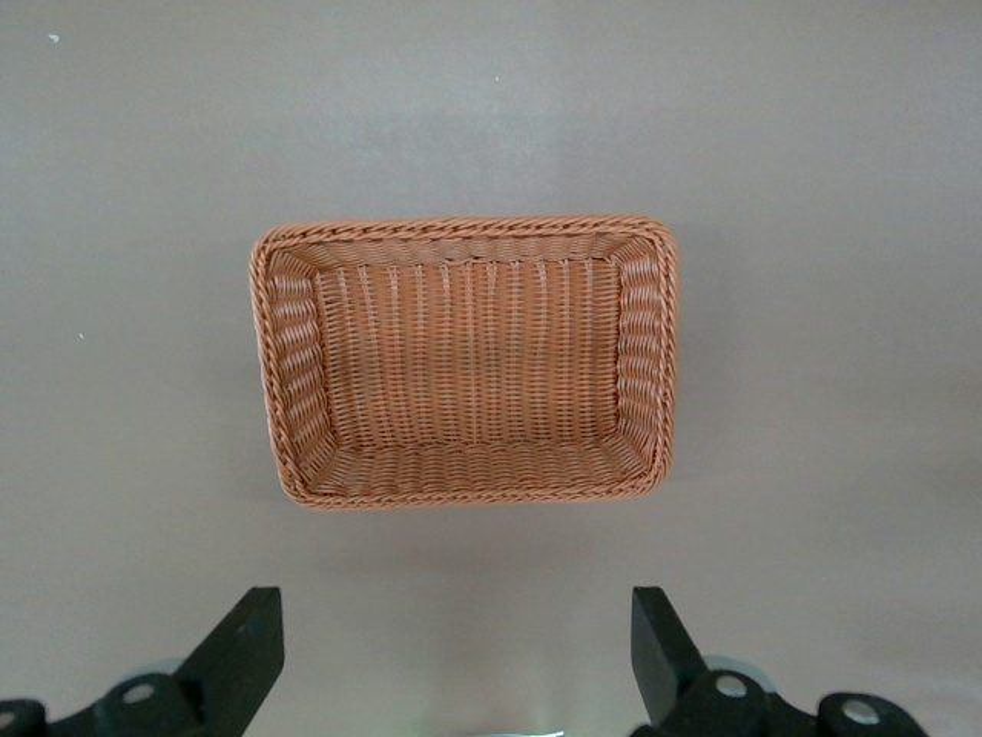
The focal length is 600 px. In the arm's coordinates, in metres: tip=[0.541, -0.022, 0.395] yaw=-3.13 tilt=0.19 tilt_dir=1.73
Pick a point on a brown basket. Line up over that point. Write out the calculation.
Brown basket: at (454, 361)
Spot straight below the gripper: (471, 326)
Offset right in the image ~ -0.016 m
Offset up in the image ~ -0.033 m
Image right, in the arm's axes = (cos(yaw), sin(yaw)) = (cos(-3.13), sin(-3.13)) = (-1.000, -0.012)
Image up, in the arm's axes = (-sin(yaw), cos(yaw)) = (0.012, -1.000)
Move = offset right * image right + offset up * image up = -0.016 * (-1.000, -0.012) + (-0.033) * (0.012, -1.000) = (0.016, 0.033) m
New position = tip + move = (0.541, -0.022) + (0.016, 0.033) = (0.557, 0.011) m
Length of the move = sqrt(0.016**2 + 0.033**2) = 0.037 m
Already lined up (within 0.02 m)? 0.037 >= 0.02, so no
